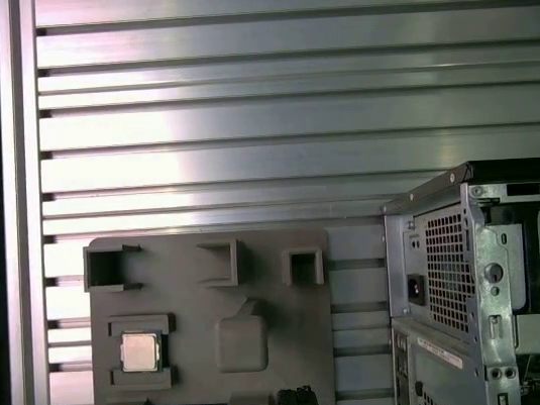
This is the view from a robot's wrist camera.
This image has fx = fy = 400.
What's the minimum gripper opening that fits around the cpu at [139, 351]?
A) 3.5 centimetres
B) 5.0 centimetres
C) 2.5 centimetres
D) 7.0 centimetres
A)
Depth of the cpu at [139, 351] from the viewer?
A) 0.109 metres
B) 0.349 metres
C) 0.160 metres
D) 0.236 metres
B)
